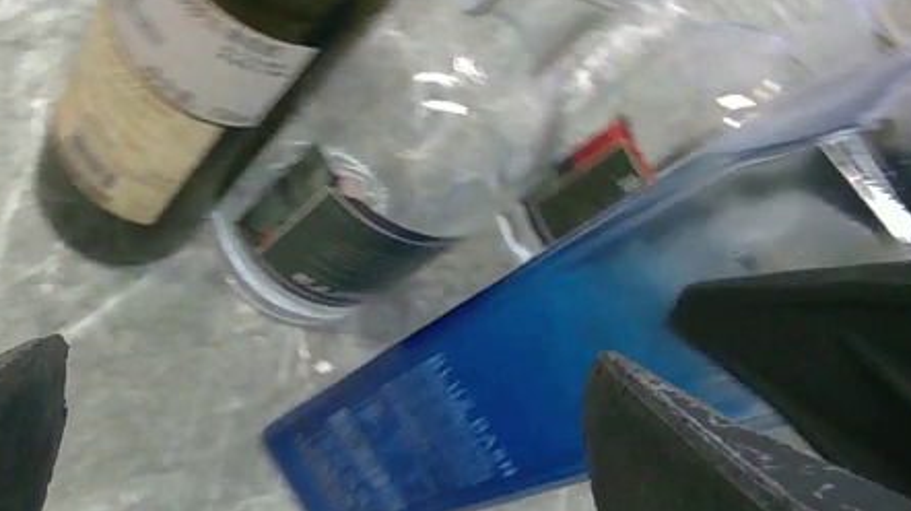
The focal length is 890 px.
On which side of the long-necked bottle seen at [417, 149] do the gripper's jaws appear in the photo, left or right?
Left.
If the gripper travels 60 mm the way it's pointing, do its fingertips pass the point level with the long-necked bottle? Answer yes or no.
No.
